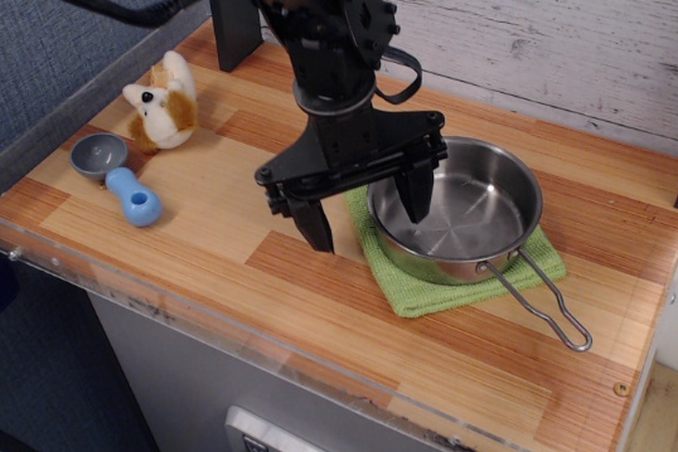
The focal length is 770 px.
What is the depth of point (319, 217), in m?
0.410
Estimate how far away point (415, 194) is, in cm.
42.2
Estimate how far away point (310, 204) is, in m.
0.401
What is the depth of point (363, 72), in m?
0.358
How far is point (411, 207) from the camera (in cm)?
43.6
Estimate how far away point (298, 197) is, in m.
0.401
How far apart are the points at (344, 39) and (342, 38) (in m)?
0.001
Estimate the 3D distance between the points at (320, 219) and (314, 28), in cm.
11.4
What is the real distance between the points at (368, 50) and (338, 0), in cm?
3.6
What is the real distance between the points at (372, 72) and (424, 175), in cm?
7.3
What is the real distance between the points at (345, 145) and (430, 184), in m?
0.062
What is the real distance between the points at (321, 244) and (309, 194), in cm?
3.7
